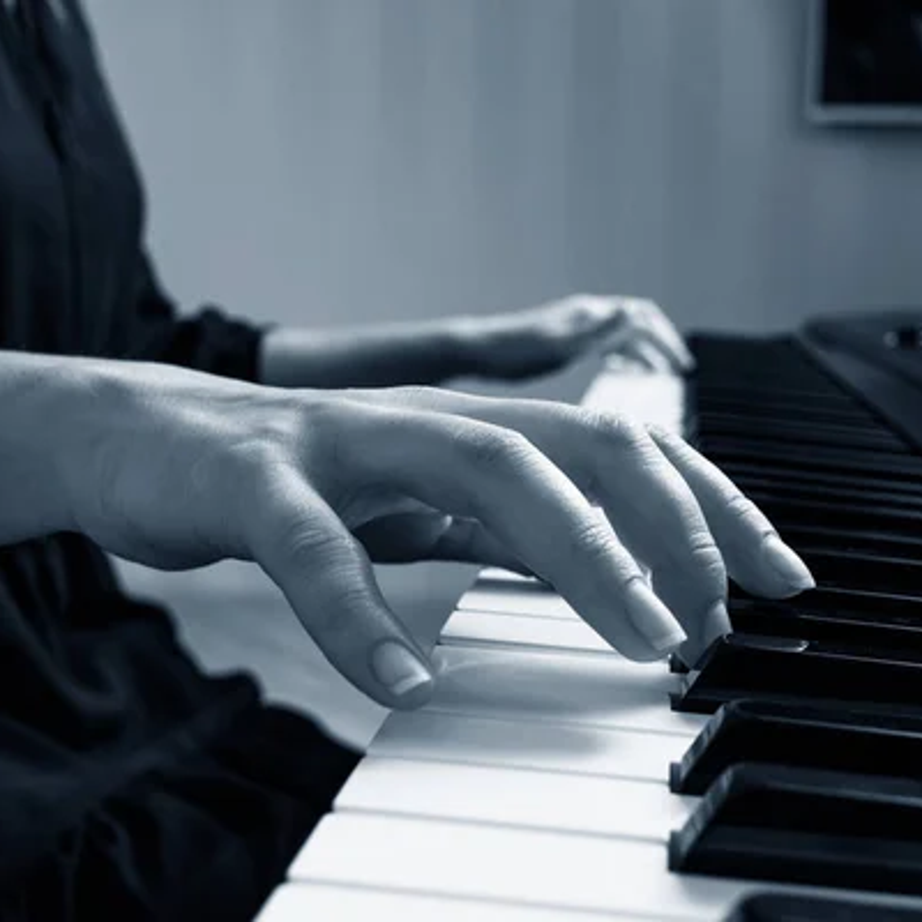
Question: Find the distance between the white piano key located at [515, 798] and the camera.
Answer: Roughly 324 mm.

